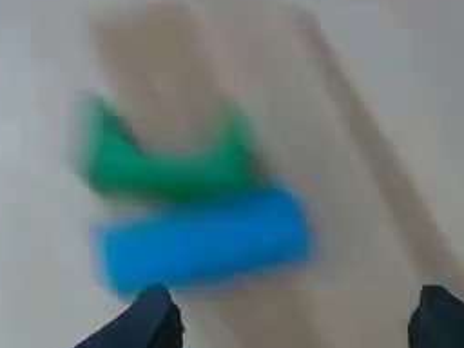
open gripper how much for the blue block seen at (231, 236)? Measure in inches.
About 1.2 in, judging by the image.
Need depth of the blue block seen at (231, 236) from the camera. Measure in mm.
It's roughly 217 mm from the lens.
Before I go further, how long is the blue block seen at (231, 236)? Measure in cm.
7.6 cm end to end.
